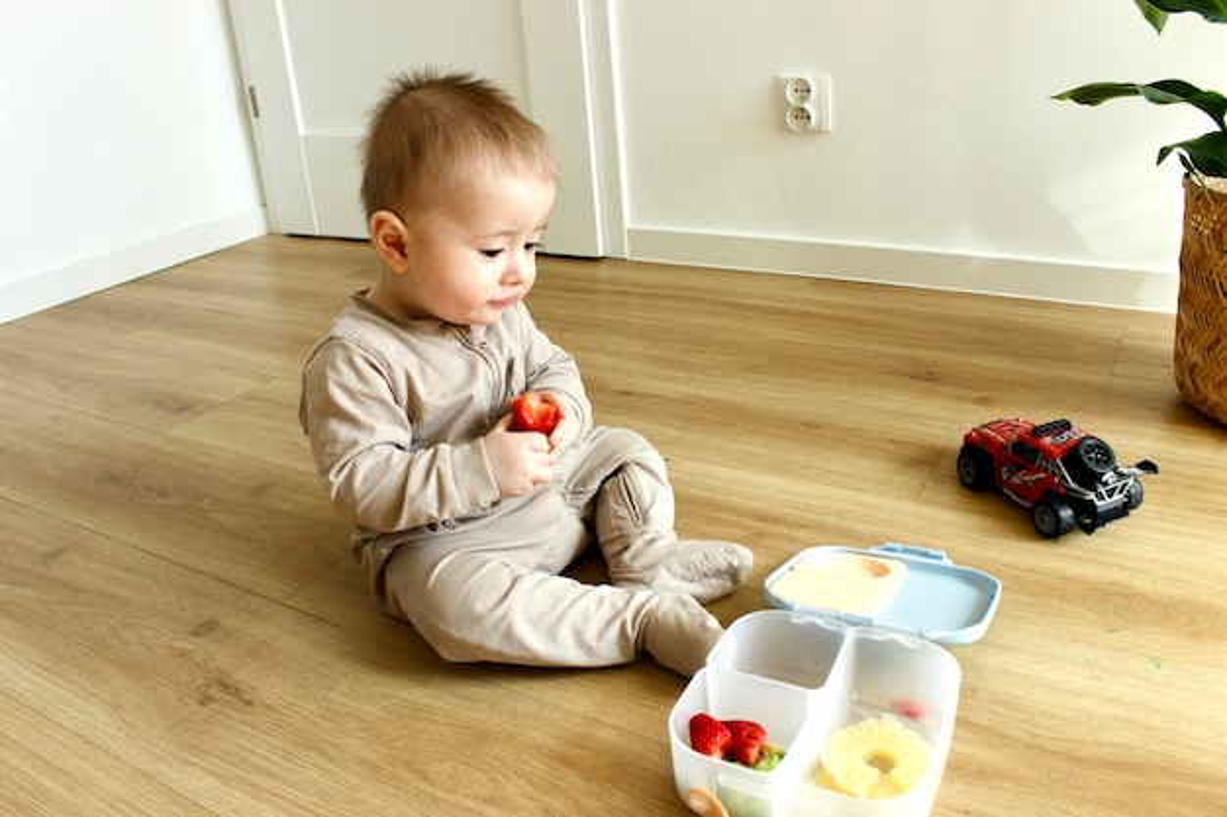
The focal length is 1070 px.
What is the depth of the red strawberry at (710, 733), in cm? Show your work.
Edges: (709, 714), (710, 757)
Real span ≈ 3.3 cm
Span in pixels = sqrt((710 - 709)^2 + (757 - 714)^2) = 43 px
Depth = focal length * real span / span in pixels = 1070 * 3.3 / 43 = 82.1 cm
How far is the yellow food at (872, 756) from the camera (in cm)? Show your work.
Edges: (818, 755), (932, 755)
Real span ≈ 9.1 cm
Span in pixels = 932 - 818 = 114 px
Depth = focal length * real span / span in pixels = 1070 * 9.1 / 114 = 85.4 cm
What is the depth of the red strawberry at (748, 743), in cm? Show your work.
Edges: (745, 720), (746, 766)
Real span ≈ 3.6 cm
Span in pixels = sqrt((746 - 745)^2 + (766 - 720)^2) = 46 px
Depth = focal length * real span / span in pixels = 1070 * 3.6 / 46 = 83.7 cm
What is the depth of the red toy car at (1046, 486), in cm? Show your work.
Edges: (965, 433), (1129, 515)
Real span ≈ 20.0 cm
Span in pixels = sqrt((1129 - 965)^2 + (515 - 433)^2) = 183 px
Depth = focal length * real span / span in pixels = 1070 * 20.0 / 183 = 116.9 cm
